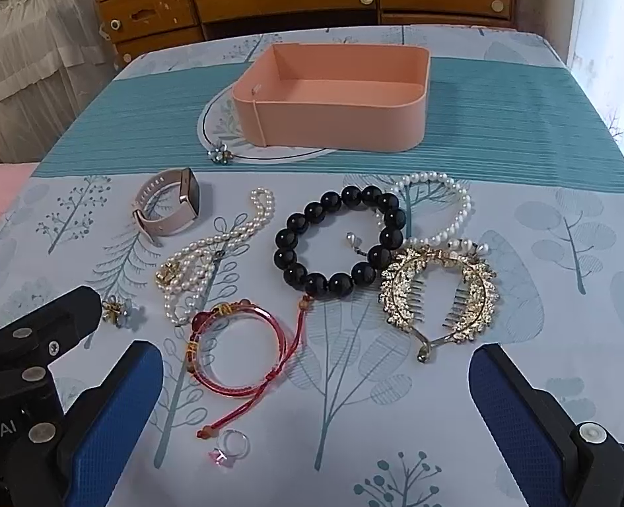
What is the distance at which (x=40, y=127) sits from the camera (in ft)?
4.11

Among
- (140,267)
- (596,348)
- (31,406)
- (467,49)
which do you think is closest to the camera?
(31,406)

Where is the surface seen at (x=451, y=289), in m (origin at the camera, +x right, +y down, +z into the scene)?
(0.088, 0.023, 0.245)

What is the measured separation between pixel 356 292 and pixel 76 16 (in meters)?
1.35

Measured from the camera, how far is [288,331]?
24.5 cm

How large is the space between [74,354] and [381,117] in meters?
0.30

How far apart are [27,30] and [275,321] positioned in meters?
1.39

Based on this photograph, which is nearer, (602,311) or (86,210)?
(602,311)

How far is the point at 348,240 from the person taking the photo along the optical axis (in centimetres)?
27.7

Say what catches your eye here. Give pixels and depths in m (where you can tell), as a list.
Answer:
- gold hair comb (439, 298): 0.241 m
- black bead bracelet (340, 242)
- pink tray (337, 110): 0.315 m

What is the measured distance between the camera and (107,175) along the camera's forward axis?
0.39 meters

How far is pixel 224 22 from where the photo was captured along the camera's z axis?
0.98 metres

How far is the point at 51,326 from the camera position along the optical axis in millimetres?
117

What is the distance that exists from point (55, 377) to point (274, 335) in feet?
0.56

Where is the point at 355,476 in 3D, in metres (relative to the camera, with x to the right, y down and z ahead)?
(0.022, 0.115, 0.184)

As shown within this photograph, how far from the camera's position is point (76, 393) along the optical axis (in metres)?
0.23

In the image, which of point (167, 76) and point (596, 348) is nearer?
point (596, 348)

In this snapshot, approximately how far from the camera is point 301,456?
0.643 ft
